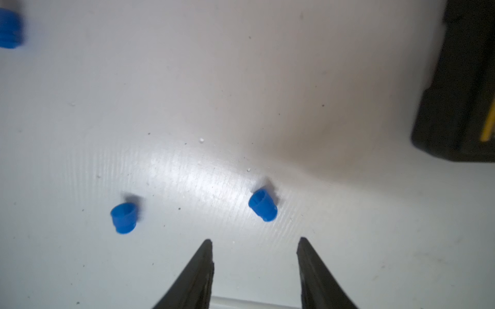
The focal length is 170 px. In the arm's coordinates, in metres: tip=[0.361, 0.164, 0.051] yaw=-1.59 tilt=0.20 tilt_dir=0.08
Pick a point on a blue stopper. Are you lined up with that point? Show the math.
Blue stopper: pixel (262, 204)
Going straight down, the gripper lands at: (253, 211)
Offset right in the picture: about 0.007 m
Offset up in the picture: about 0.006 m
Picture right, in the arm's axes = (cos(yaw), sin(yaw)) = (cos(-1.59), sin(-1.59)) = (-0.019, -1.000)
Picture up, in the arm's axes = (-sin(yaw), cos(yaw)) = (1.000, -0.019)
Move = offset right * picture right + offset up * picture up = 0.007 * (-0.019, -1.000) + 0.006 * (1.000, -0.019) = (0.006, -0.007) m
New position = tip + move = (0.361, 0.164) + (0.006, -0.007) = (0.367, 0.157) m
Length of the move = sqrt(0.006^2 + (-0.007)^2) = 0.009 m
Lined up (within 0.02 m)? 0.009 < 0.02, so yes
